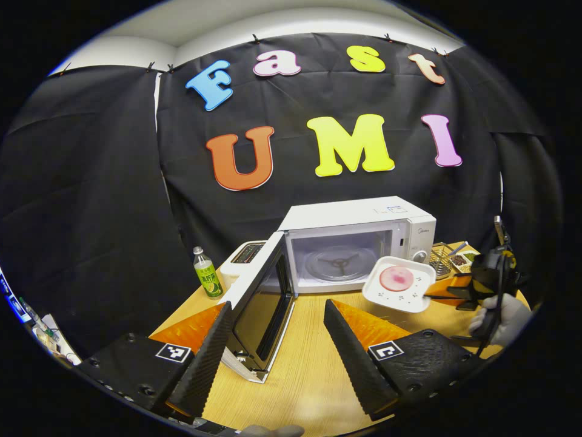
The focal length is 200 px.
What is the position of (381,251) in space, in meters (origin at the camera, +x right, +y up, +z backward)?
(0.267, -0.109, -0.517)

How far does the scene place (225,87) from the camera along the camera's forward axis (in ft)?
2.202

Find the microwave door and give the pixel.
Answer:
(260, 303)

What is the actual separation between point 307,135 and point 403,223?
1.775 ft

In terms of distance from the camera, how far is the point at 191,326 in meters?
0.092

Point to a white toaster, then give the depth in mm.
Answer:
[245, 255], 526 mm

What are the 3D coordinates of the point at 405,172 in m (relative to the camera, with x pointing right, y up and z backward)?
(0.485, 0.219, -0.694)

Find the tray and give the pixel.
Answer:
[399,284]

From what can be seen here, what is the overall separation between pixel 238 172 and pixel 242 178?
0.035 meters

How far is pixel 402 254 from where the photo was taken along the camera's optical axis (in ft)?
1.428

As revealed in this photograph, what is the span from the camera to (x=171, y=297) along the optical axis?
0.732m

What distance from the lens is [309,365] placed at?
278 mm

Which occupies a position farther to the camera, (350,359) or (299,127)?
(299,127)

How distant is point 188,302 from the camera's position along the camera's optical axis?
1.671ft

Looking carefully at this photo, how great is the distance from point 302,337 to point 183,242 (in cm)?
72.2

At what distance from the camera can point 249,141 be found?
2.425 feet

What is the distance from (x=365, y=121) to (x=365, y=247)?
579mm

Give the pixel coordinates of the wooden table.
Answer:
[308,376]

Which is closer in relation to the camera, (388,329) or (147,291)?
(388,329)

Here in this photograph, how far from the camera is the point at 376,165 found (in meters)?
0.716
